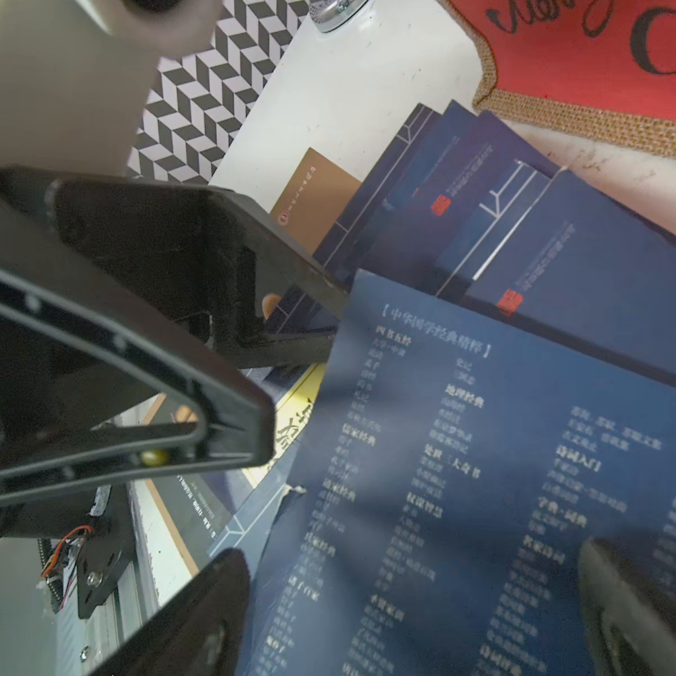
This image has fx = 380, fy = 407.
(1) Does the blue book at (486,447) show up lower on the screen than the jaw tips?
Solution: nope
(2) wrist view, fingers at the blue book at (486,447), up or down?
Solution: up
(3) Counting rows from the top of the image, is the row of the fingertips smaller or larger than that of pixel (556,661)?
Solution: smaller
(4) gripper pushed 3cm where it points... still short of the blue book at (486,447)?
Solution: nope
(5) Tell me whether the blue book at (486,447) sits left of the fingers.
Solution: nope
